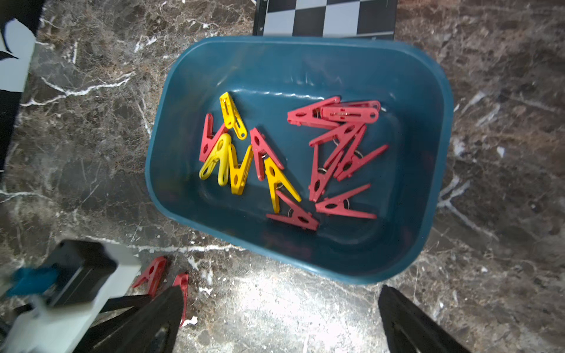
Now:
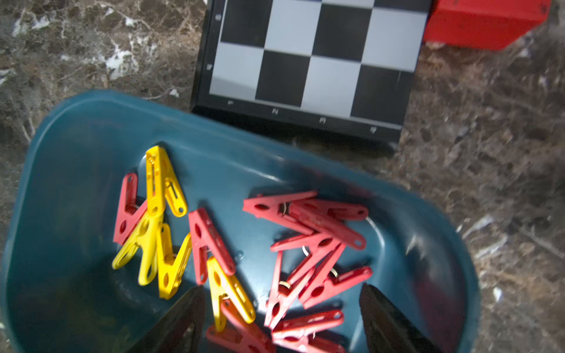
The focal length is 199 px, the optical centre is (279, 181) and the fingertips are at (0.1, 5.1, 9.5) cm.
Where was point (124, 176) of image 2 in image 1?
[206, 115]
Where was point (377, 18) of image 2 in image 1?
out of view
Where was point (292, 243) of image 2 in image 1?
[324, 135]
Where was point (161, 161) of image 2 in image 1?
[230, 100]
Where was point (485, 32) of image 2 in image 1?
out of view
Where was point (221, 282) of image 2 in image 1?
[275, 174]
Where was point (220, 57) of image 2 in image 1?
[267, 23]
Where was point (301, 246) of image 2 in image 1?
[332, 138]
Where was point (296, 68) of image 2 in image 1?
[317, 16]
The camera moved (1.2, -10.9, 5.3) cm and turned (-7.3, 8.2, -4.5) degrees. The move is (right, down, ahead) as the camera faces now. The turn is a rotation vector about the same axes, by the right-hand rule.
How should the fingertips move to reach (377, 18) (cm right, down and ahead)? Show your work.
Same point in image 1: out of view, so can't triangulate
Estimated depth ≈ 12.2 cm
Right of the camera ≈ 6.0 cm
Down from the camera ≈ -9.3 cm
Offset = (right, down, depth) − fingertips = (6.0, -9.3, 12.2) − (0.1, 5.1, 9.5) = (5.9, -14.4, 2.7) cm
Between the fingers? no
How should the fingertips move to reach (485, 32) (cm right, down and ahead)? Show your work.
Same point in image 1: out of view, so can't triangulate
Estimated depth ≈ 12.7 cm
Right of the camera ≈ 13.2 cm
Down from the camera ≈ -8.9 cm
Offset = (right, down, depth) − fingertips = (13.2, -8.9, 12.7) − (0.1, 5.1, 9.5) = (13.1, -14.0, 3.2) cm
Between the fingers? no
